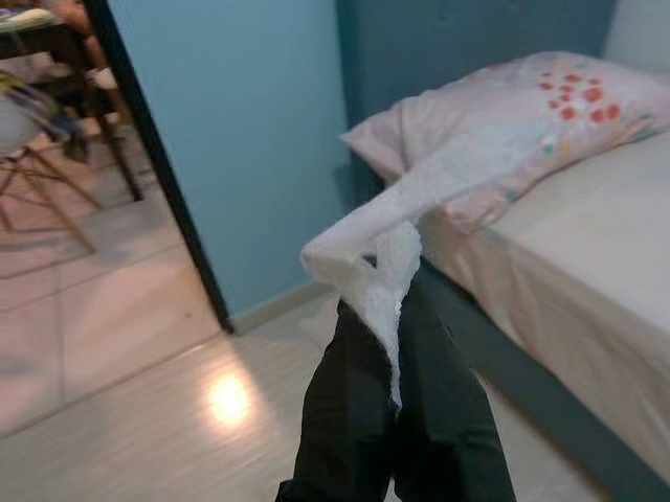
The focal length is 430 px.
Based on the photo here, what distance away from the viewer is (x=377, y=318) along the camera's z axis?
0.071 metres

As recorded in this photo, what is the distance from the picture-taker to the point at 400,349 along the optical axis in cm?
6.7

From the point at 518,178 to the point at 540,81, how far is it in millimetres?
251

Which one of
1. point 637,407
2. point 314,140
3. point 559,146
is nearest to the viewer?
point 637,407

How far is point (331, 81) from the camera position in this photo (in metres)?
0.945

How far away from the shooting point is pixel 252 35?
81.9 centimetres

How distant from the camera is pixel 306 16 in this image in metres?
0.849

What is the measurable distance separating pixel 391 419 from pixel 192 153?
0.900m

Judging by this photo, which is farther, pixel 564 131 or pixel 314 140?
pixel 314 140

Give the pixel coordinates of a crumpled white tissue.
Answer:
[379,240]

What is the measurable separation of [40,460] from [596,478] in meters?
1.188

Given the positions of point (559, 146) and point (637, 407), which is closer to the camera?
point (637, 407)

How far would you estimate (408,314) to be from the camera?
71mm

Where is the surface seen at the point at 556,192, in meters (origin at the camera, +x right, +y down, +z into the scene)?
(0.407, -0.107, 0.797)

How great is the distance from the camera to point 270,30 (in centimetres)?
83.0

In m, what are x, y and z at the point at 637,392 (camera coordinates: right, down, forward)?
(0.416, 0.200, 0.591)

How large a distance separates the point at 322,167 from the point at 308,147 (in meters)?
0.073

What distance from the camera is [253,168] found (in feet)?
3.148
